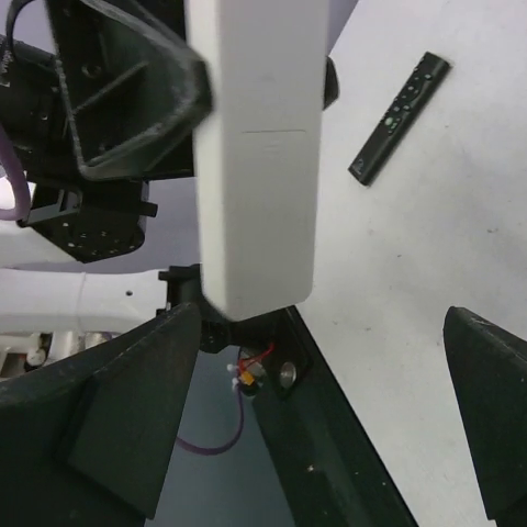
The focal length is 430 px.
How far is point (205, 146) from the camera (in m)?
0.127
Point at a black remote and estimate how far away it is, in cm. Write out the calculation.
Pixel: (433, 68)
Endpoints: (356, 178), (439, 58)
Span in the image = √((439 - 356)² + (178 - 58)²) = 146 px
Real span ≈ 14.8 cm
Depth = focal length × real span / span in the image = 430 × 14.8 / 146 = 43.6 cm
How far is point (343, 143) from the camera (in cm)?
55.0
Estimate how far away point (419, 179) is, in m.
0.431
